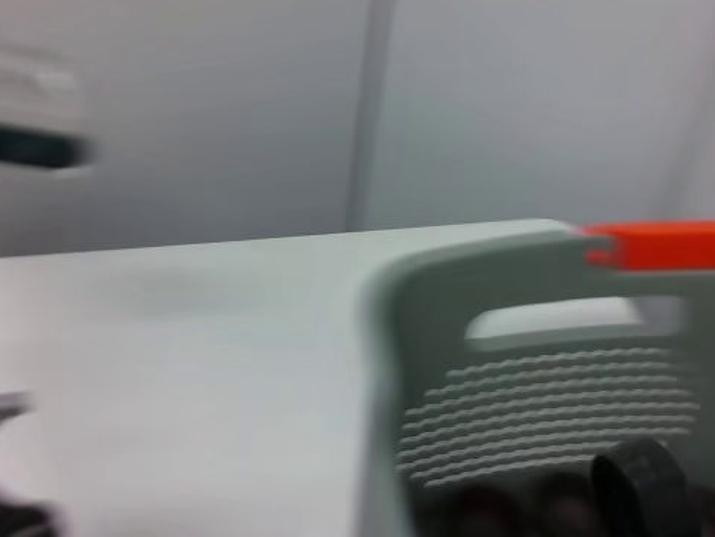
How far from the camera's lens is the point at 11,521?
0.295 m

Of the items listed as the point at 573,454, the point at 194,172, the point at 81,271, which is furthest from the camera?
the point at 194,172

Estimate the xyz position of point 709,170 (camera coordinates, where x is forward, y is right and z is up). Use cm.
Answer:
(81.3, 31.7, 8.8)

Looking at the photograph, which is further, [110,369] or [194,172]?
[194,172]

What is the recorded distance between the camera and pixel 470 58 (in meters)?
0.759

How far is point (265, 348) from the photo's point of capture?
0.620 m

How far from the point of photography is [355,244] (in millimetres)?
724

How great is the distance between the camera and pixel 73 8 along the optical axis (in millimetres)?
688

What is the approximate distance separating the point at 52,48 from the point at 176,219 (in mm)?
188

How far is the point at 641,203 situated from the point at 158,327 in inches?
19.66

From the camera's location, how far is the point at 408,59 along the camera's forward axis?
75.3 centimetres

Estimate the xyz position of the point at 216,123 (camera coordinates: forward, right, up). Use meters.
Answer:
(0.767, -0.121, 0.124)

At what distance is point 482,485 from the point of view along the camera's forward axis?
0.518 meters

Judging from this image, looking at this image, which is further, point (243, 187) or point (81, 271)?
point (243, 187)

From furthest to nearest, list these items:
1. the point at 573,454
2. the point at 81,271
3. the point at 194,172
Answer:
the point at 194,172
the point at 81,271
the point at 573,454

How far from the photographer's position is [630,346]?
0.480 m

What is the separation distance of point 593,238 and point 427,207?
1.397 feet

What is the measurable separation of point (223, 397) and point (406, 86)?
1.087 ft

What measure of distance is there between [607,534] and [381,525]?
230 mm

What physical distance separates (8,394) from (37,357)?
0.036 meters

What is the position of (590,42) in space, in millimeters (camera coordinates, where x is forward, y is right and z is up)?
(762, 196, 191)

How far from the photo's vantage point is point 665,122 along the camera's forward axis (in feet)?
2.699
